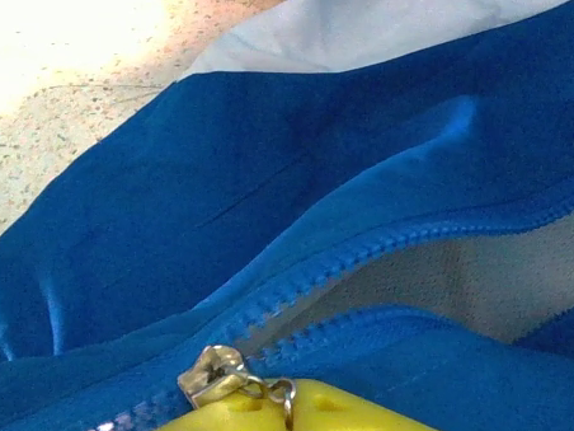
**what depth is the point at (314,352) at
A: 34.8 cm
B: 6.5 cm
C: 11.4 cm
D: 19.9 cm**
C: 11.4 cm

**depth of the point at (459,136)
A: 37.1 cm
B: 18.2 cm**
B: 18.2 cm

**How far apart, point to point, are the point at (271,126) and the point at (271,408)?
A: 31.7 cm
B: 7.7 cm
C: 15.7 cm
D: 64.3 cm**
C: 15.7 cm

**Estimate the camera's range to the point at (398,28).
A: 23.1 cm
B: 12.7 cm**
A: 23.1 cm

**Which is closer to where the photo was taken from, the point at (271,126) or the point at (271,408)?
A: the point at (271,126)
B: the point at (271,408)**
B: the point at (271,408)

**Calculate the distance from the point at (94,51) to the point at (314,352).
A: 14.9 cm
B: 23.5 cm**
B: 23.5 cm

